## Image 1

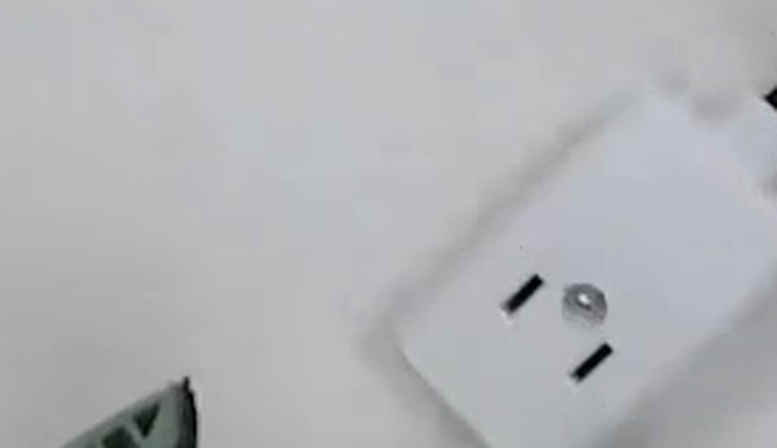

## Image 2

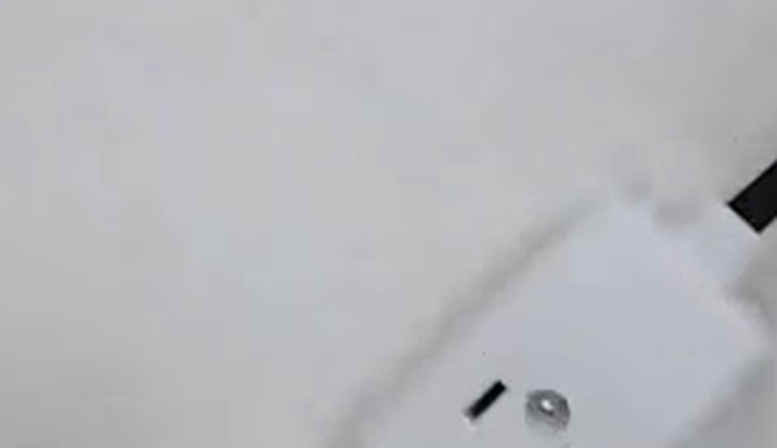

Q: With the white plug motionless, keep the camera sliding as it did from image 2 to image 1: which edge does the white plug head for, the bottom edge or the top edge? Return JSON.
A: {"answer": "the top edge"}
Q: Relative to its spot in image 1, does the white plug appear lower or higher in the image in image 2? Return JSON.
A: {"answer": "lower"}
